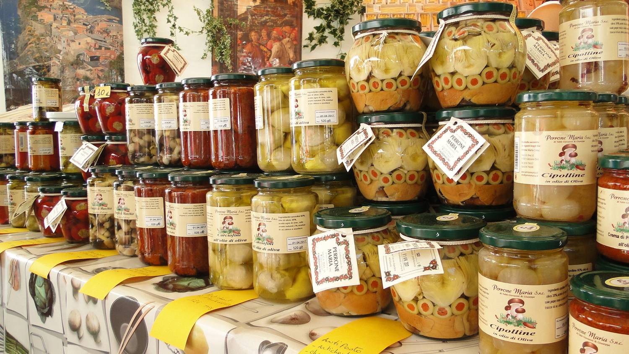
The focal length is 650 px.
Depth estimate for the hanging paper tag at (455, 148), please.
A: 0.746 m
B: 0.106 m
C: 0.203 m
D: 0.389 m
A
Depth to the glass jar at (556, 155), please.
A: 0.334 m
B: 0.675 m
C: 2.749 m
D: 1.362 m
B
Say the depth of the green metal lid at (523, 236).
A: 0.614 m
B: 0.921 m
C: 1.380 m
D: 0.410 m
A
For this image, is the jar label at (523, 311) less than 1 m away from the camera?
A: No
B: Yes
B
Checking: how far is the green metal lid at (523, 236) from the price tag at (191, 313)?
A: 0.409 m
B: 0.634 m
A
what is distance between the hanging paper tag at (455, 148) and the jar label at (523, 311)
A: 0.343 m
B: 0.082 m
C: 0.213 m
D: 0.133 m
C
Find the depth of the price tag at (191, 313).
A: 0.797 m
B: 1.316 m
A
